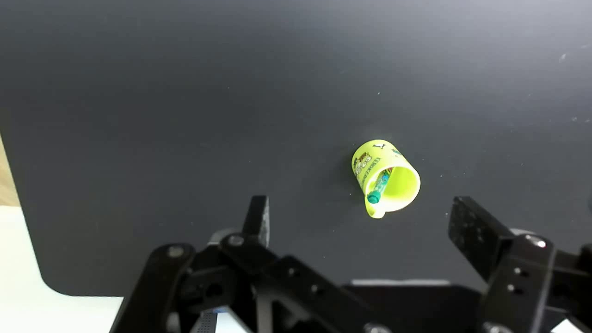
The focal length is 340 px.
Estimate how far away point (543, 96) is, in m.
0.581
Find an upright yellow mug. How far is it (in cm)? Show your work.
Position in the image: (398, 184)
Edges: (368, 141), (400, 209)
Size in pixels = √((400 − 368)² + (209 − 141)²) = 75 px
Real size ≈ 12.4 cm
Depth = focal length × real size ÷ size in pixels = 340 × 12.4 ÷ 75 = 56.2 cm
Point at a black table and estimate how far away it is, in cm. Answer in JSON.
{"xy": [222, 115], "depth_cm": 53.7}
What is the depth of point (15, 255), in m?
1.284
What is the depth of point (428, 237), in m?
0.711
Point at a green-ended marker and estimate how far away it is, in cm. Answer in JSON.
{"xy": [379, 186], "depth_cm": 52.6}
